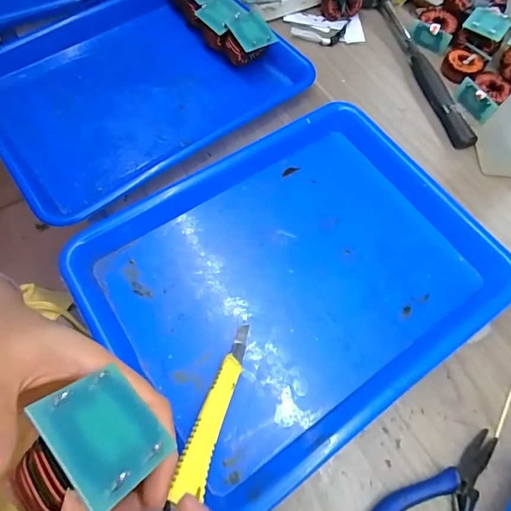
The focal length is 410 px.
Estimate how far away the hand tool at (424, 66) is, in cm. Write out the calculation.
Opposite edges: (380, 1), (468, 148)
Actual size parallel to the image plane ~ 20.7 cm
Size in the image = sqrt((468 - 380)**2 + (148 - 1)**2) = 171 px
Distance = focal length * actual size / size in the image = 410 * 20.7 / 171 = 49.6 cm
